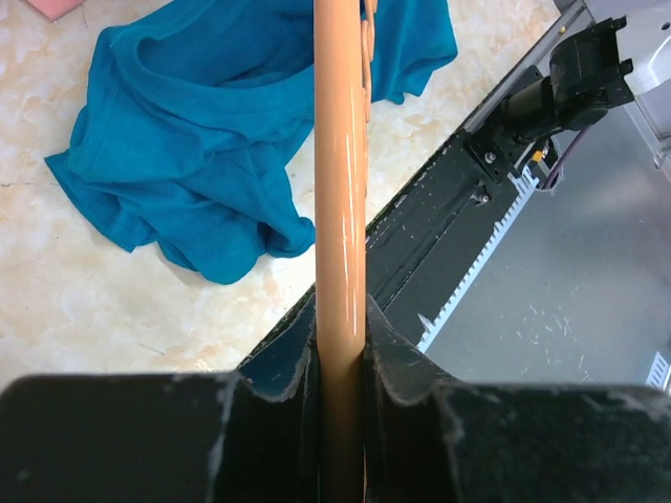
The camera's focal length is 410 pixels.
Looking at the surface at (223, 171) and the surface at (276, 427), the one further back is the surface at (223, 171).
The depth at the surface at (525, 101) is 486 mm.
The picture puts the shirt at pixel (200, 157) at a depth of 280 mm.
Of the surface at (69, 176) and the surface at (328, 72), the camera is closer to the surface at (328, 72).
